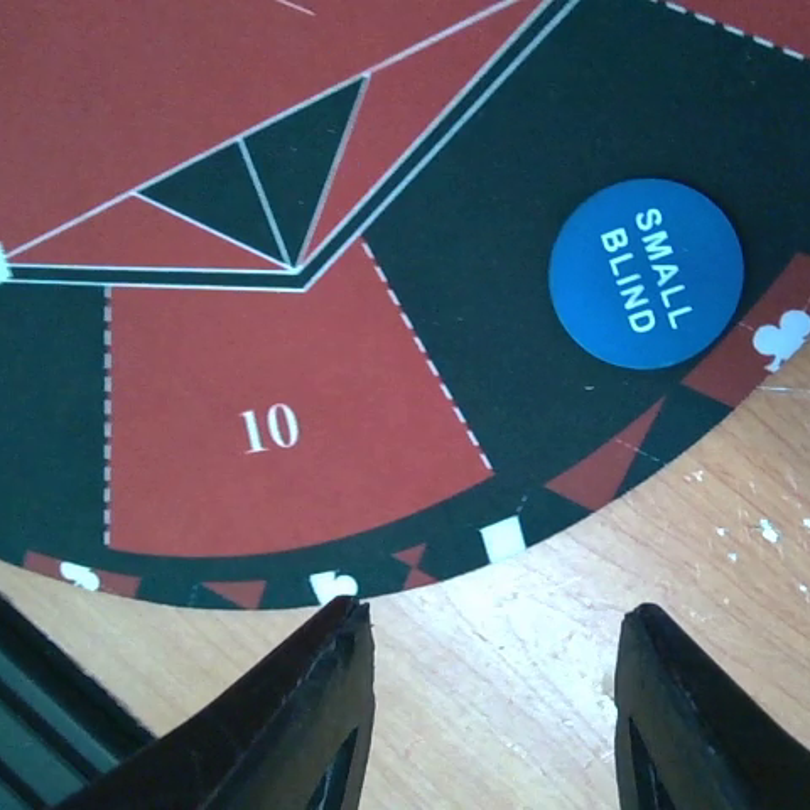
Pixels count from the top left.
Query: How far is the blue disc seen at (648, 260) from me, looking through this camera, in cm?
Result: Somewhere near 16.9 cm.
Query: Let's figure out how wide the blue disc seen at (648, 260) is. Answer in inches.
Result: Looks like 1.9 in.
